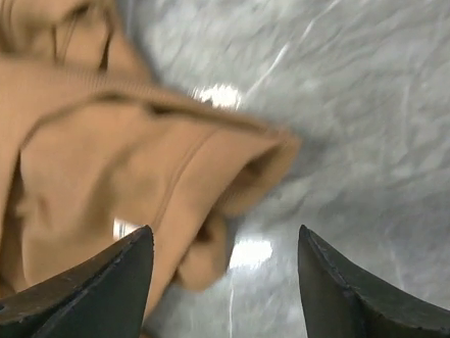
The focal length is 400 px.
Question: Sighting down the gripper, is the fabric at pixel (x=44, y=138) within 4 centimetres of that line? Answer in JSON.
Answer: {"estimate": false}

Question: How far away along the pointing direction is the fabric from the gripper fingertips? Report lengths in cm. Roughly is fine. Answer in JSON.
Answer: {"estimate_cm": 6}

